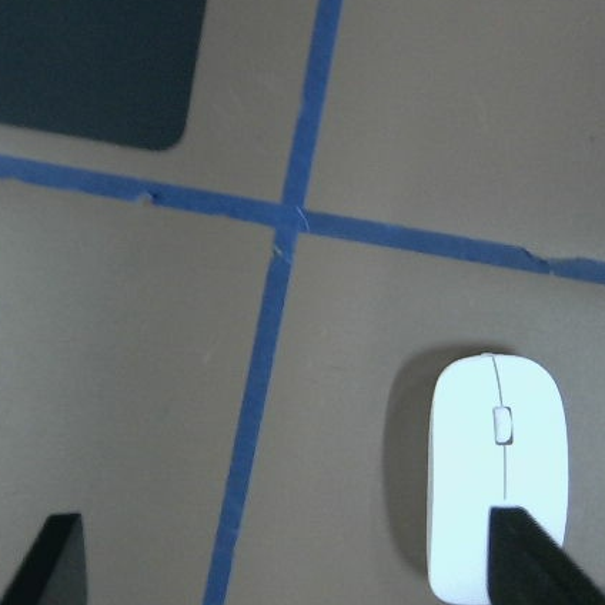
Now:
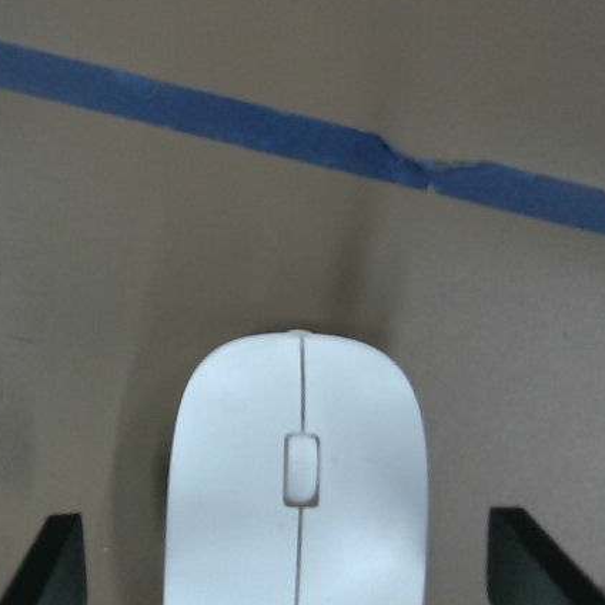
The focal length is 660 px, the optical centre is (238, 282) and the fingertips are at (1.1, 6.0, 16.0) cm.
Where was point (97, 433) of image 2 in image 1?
[374, 418]
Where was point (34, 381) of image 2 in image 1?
[340, 391]
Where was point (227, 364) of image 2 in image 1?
[456, 372]
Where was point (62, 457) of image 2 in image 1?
[355, 433]
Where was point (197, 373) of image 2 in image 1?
[440, 377]
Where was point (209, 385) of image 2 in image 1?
[447, 383]
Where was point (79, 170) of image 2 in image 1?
[366, 276]
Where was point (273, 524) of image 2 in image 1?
[490, 453]
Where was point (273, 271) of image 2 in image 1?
[468, 324]
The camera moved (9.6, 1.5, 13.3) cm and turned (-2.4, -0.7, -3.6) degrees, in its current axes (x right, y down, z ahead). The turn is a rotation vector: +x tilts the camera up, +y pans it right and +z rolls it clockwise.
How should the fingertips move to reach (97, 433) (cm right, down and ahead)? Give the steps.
Same point in image 1: (374, 418)
Lens distortion: small
Without the rotation = (374, 418) rotated by (2.4, 0.7, 3.6) degrees = (373, 398)
Parallax in x = 373 - 97 = 276 px
Pixels from centre = 373 - 238 = 135 px
Depth = (focal length · move right - pixels from centre · move ahead) / parallax = (660 · 9.6 - 135 · 13.3) / 276 = (6336 - 1795.5) / 276 = 4540.5 / 276 = 16.5 cm
Right of the camera = (x - centre x) · depth / focal length = (97 - 238) · 16.5 / 660 = -3.5 cm
Down from the camera = (y - centre y) · depth / focal length = (433 - 282) · 16.5 / 660 = 3.8 cm
Offset = (right, down, depth) - fingertips = (-3.5, 3.8, 16.5) - (1.1, 6.0, 16.0) = (-4.6, -2.2, 0.5) cm
Between the fingers? no
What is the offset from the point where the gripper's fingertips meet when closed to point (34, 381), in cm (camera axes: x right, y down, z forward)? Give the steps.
Same point in image 1: (340, 391)
Lens distortion: small
Without the rotation = (340, 391) rotated by (2.4, 0.7, 3.6) degrees = (341, 369)
Parallax in x = 341 - 34 = 307 px
Pixels from centre = 341 - 238 = 103 px
Depth = (focal length · move right - pixels from centre · move ahead) / parallax = (660 · 9.6 - 103 · 13.3) / 307 = (6336 - 1369.9) / 307 = 4966.1 / 307 = 16.2 cm
Right of the camera = (x - centre x) · depth / focal length = (34 - 238) · 16.2 / 660 = -5.0 cm
Down from the camera = (y - centre y) · depth / focal length = (381 - 282) · 16.2 / 660 = 2.4 cm
Offset = (right, down, depth) - fingertips = (-5.0, 2.4, 16.2) - (1.1, 6.0, 16.0) = (-6.1, -3.6, 0.2) cm
Between the fingers? no
